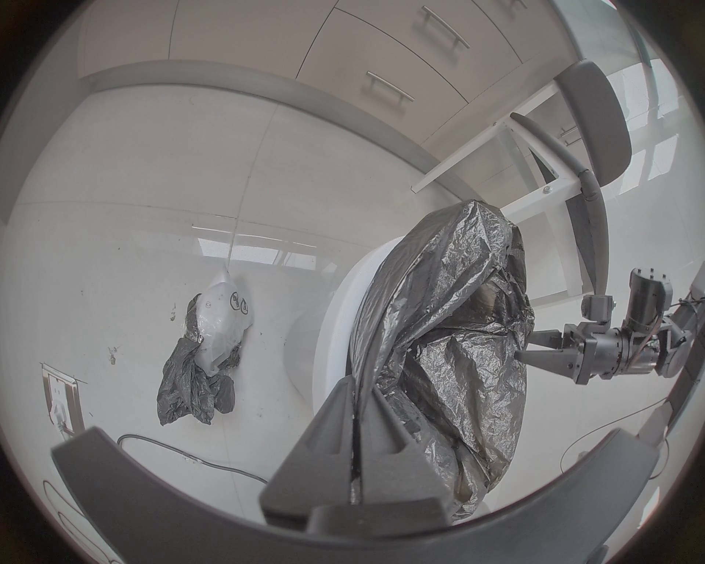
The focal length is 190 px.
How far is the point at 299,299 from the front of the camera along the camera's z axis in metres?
0.341

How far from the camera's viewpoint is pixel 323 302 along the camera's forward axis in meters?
0.363

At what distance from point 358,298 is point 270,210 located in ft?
1.114

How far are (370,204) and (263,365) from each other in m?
0.464

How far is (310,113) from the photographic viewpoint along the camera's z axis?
0.489 m

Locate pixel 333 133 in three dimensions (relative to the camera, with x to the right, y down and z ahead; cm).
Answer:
(-6.1, -48.0, 51.5)

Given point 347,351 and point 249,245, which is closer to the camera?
point 347,351

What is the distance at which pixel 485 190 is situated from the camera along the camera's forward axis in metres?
0.743

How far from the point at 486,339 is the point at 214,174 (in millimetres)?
519

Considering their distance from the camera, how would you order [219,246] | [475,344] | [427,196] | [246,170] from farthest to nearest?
[427,196] > [246,170] > [219,246] > [475,344]

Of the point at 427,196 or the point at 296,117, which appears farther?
the point at 427,196

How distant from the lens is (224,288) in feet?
0.680

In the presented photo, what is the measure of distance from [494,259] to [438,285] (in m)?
0.040

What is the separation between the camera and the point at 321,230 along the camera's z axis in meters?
0.403

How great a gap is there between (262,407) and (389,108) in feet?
2.573

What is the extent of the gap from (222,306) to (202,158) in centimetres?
34.5

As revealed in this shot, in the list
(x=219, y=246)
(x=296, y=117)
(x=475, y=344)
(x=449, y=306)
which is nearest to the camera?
(x=449, y=306)

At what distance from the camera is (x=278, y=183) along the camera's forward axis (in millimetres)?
375

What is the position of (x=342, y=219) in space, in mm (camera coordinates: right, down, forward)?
(-24, -149, 440)

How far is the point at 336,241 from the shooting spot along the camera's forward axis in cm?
41.6

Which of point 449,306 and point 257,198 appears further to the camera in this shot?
point 257,198

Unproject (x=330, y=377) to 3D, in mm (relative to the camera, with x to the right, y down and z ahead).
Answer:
(-11, 47, 87)

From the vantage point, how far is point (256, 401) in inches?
9.99
